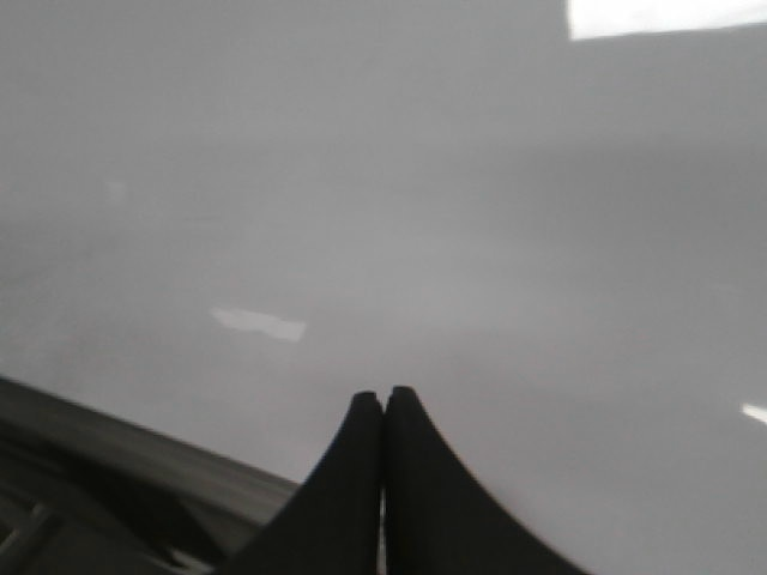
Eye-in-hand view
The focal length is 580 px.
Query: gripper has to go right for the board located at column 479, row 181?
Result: yes
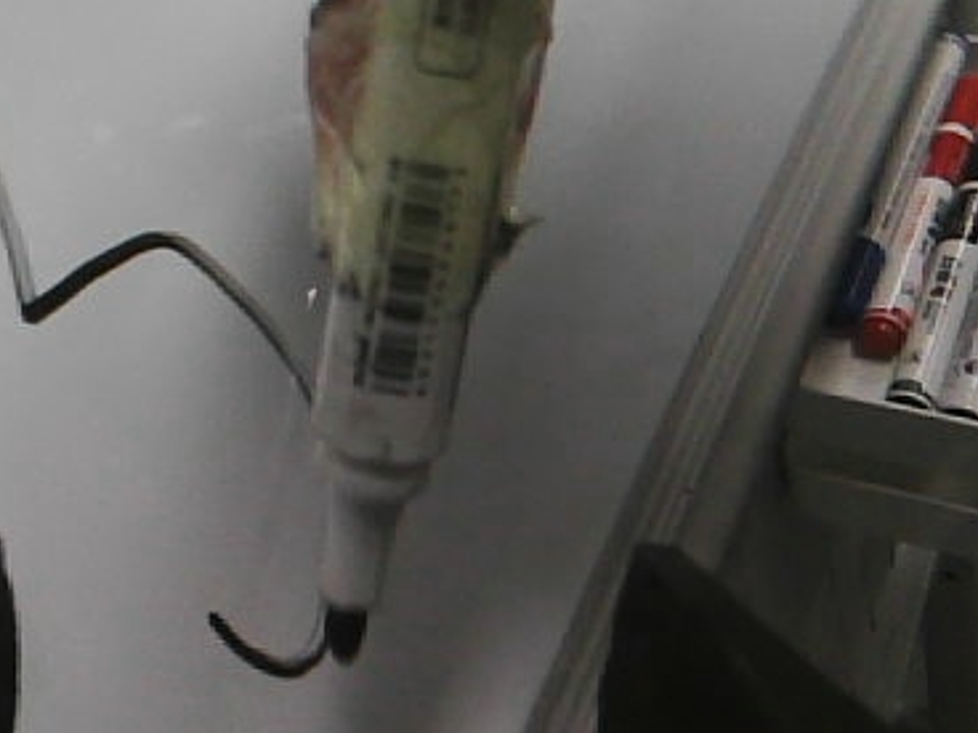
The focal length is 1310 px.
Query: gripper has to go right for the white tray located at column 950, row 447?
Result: yes
